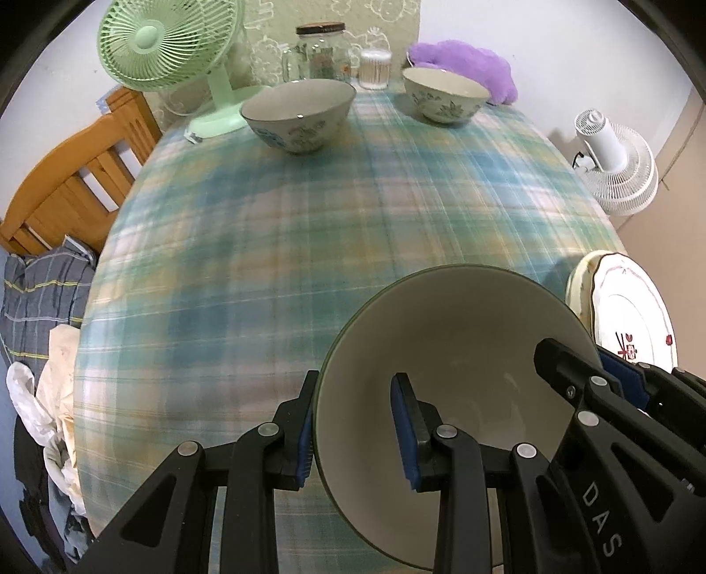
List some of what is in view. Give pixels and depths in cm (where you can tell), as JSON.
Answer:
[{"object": "green desk fan", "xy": [168, 49]}, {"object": "large bowl", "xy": [463, 345], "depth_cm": 12.9}, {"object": "wooden chair", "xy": [75, 177]}, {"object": "plaid table", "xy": [309, 230], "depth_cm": 22.6}, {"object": "cotton-swab tub", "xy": [375, 69]}, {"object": "purple cushion", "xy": [463, 66]}]

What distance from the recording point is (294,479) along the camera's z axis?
0.062m

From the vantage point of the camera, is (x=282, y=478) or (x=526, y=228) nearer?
(x=282, y=478)

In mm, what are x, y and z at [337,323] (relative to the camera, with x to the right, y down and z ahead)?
(-13, 11, 192)

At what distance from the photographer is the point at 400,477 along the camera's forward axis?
11.1 centimetres

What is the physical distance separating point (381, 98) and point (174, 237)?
0.370 m

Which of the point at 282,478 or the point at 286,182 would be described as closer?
the point at 282,478

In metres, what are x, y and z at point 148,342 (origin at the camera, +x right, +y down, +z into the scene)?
(-0.181, 0.030, 0.184)

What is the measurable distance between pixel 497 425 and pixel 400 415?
0.077 metres

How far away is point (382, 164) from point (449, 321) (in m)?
0.216

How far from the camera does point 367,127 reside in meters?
0.299

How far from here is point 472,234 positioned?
0.227 metres

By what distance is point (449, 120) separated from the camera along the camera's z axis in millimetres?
284

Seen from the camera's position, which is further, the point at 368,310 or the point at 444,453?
the point at 368,310

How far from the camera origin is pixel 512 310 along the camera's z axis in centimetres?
11.3

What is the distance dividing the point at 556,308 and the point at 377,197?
192 mm

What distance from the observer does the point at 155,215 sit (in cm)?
24.3

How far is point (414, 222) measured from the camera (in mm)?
230
